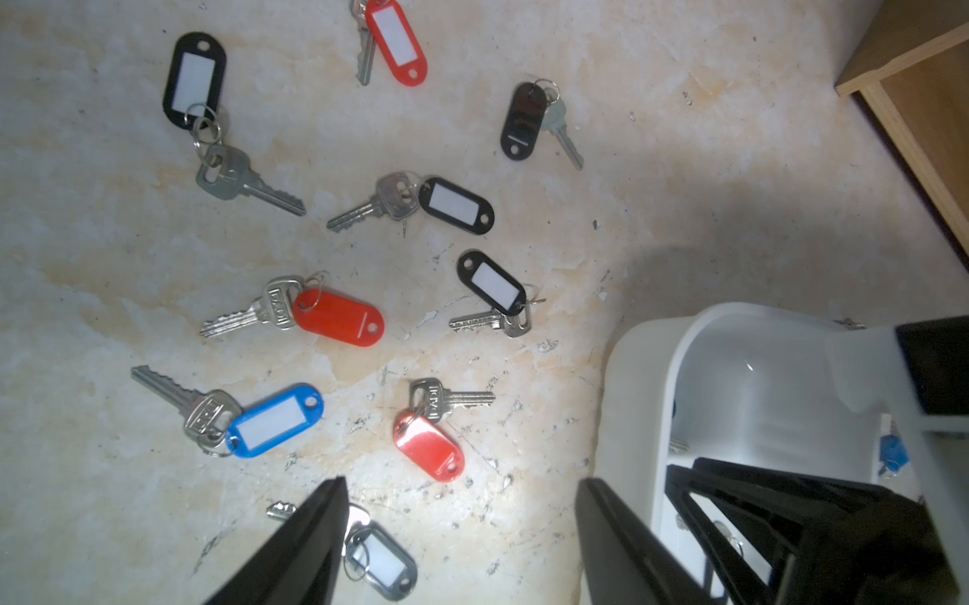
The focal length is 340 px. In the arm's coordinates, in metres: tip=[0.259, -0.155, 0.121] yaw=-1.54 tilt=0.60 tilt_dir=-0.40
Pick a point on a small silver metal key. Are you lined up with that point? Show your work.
Small silver metal key: pixel (237, 181)
Spot straight below the gripper: (425, 408)
Offset right in the picture ≈ -0.097 m
Offset up in the picture ≈ 0.116 m
Picture right, in the arm's axes = (cos(yaw), sin(yaw)) = (cos(-1.54), sin(-1.54)) = (0.031, -1.000)
Picture up, in the arm's axes = (-sin(yaw), cos(yaw)) = (1.000, 0.031)
Move = offset right × picture right + offset up × picture up = -0.097 × (0.031, -1.000) + 0.116 × (1.000, 0.031) = (0.113, 0.101) m
Target = tip + move = (0.259, -0.155) + (0.113, 0.101) = (0.372, -0.054) m
Distance to move = √(0.113² + 0.101²) = 0.152 m
Lined up (within 0.02 m)? 0.152 ≥ 0.02, so no
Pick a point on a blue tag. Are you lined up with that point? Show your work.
Blue tag: pixel (290, 410)
Spot straight below the gripper: (425, 408)
Offset right in the picture ≈ -0.070 m
Offset up in the picture ≈ 0.003 m
Picture right, in the arm's axes = (cos(yaw), sin(yaw)) = (cos(-1.54), sin(-1.54)) = (0.031, -1.000)
Picture up, in the arm's axes = (-sin(yaw), cos(yaw)) = (1.000, 0.031)
Move = offset right × picture right + offset up × picture up = -0.070 × (0.031, -1.000) + 0.003 × (1.000, 0.031) = (0.001, 0.070) m
Target = tip + move = (0.259, -0.155) + (0.001, 0.070) = (0.260, -0.085) m
Distance to move = √(0.001² + 0.070²) = 0.070 m
Lined up (within 0.02 m)? 0.070 ≥ 0.02, so no
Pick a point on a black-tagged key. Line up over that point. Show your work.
Black-tagged key: pixel (449, 202)
Spot straight below the gripper: (425, 408)
Offset right in the picture ≈ 0.015 m
Offset up in the picture ≈ 0.114 m
Picture right, in the arm's axes = (cos(yaw), sin(yaw)) = (cos(-1.54), sin(-1.54)) = (0.031, -1.000)
Picture up, in the arm's axes = (-sin(yaw), cos(yaw)) = (1.000, 0.031)
Move = offset right × picture right + offset up × picture up = 0.015 × (0.031, -1.000) + 0.114 × (1.000, 0.031) = (0.114, -0.011) m
Target = tip + move = (0.259, -0.155) + (0.114, -0.011) = (0.373, -0.166) m
Distance to move = √(0.114² + (-0.011)²) = 0.115 m
Already lined up (within 0.02 m)? 0.115 ≥ 0.02, so no
